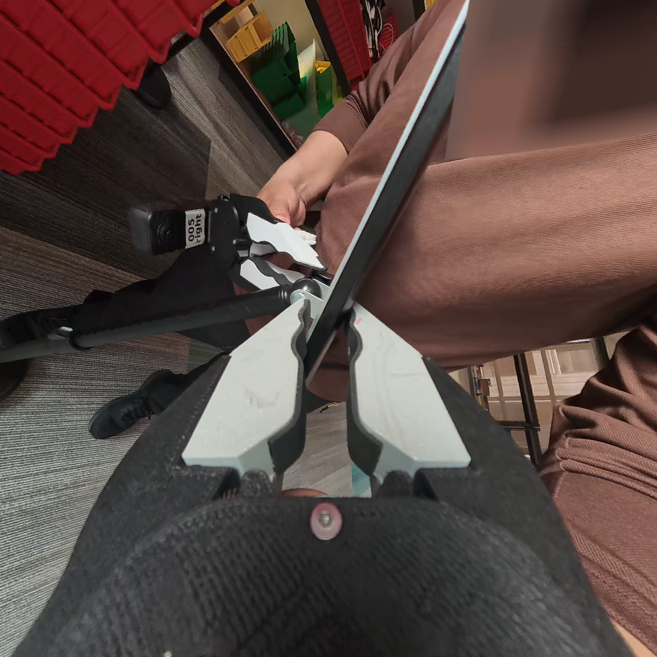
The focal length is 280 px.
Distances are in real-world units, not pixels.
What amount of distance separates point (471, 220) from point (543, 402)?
16.677 feet

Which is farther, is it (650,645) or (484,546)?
(650,645)

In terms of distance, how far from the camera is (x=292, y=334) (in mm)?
105

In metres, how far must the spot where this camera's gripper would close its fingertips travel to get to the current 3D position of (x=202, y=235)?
0.232

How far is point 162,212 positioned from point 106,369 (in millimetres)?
949

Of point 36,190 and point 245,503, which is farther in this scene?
point 36,190

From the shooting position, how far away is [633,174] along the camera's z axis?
0.635ft

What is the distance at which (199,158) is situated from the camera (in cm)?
143.3

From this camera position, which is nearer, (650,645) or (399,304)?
(650,645)

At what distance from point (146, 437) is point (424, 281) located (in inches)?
9.48

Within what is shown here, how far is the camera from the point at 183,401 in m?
0.078

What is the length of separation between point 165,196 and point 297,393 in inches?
58.27

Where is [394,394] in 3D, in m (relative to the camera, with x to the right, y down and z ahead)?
(0.019, 0.019, 0.080)

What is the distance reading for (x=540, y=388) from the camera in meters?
4.156

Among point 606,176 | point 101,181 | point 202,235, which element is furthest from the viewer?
point 101,181

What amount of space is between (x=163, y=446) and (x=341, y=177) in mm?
349

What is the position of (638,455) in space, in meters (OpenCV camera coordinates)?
(0.204, 0.083, 0.181)

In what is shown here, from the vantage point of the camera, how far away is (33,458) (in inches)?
29.89

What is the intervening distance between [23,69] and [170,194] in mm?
714

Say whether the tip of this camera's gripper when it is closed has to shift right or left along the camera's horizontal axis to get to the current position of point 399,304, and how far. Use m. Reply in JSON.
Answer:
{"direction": "right", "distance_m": 0.071}

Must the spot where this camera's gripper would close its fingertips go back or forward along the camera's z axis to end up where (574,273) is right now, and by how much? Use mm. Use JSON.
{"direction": "forward", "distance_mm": 56}

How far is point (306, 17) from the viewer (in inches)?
70.87

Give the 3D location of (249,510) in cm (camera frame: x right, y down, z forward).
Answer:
(-1.5, 3.4, 5.1)

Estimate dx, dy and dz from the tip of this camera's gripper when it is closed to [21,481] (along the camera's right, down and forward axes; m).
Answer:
(-0.817, 0.423, 0.580)

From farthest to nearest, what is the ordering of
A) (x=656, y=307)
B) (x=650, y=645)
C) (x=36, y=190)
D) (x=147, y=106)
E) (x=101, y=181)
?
(x=147, y=106), (x=101, y=181), (x=36, y=190), (x=656, y=307), (x=650, y=645)

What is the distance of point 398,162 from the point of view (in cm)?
8.3

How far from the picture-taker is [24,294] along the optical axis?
786 mm
